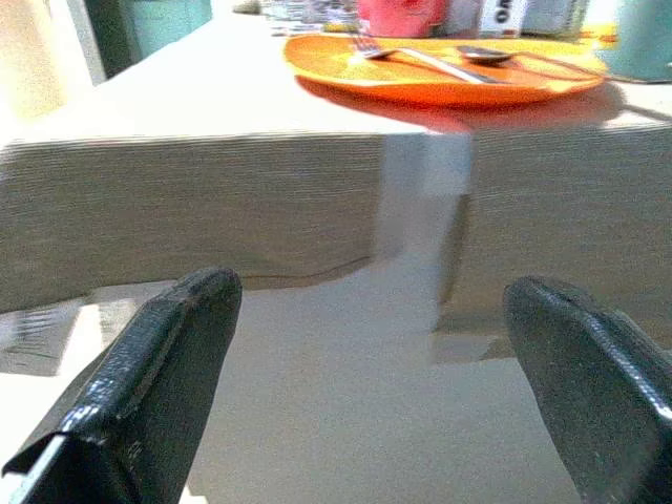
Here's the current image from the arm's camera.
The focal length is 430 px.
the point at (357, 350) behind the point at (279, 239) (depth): 3.7 in
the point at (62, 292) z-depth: 9.3 in
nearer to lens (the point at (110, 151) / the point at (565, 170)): The point at (110, 151)
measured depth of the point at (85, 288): 9.3 in
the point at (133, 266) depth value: 9.2 in
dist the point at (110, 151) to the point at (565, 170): 9.3 in
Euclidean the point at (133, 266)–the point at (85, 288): 1.2 in
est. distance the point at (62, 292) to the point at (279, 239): 4.9 in
